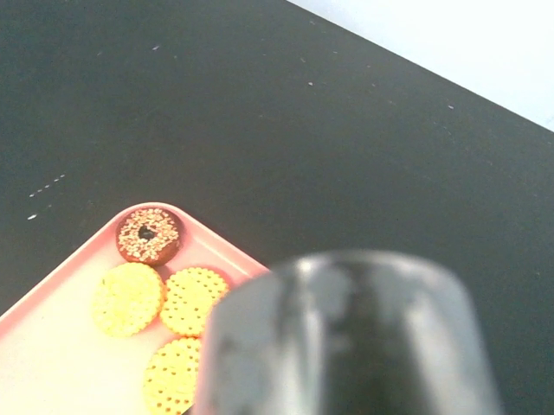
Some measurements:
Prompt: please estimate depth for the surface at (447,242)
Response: 30.9 cm

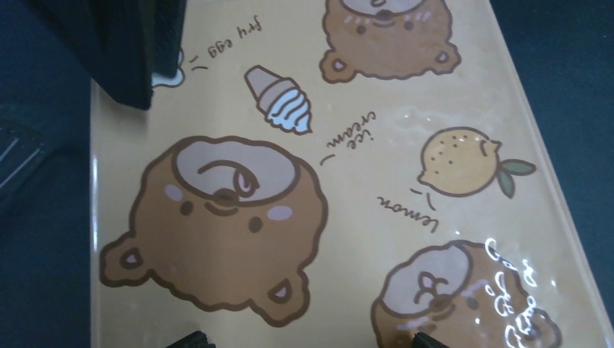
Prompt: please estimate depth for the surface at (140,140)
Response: 13.0 cm

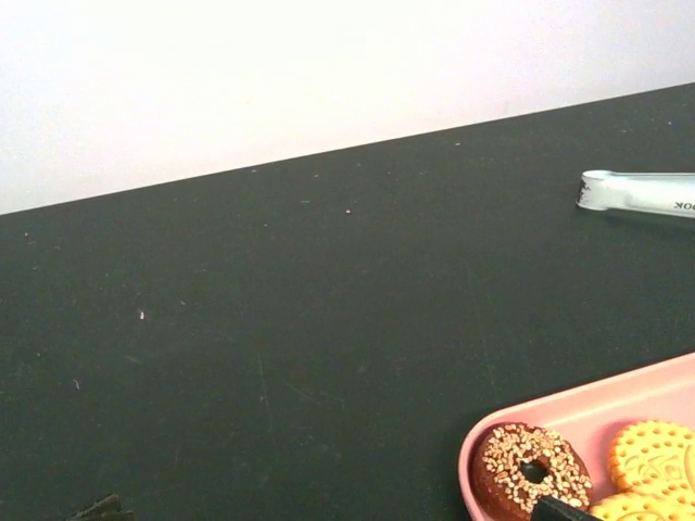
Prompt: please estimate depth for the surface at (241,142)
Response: 47.7 cm

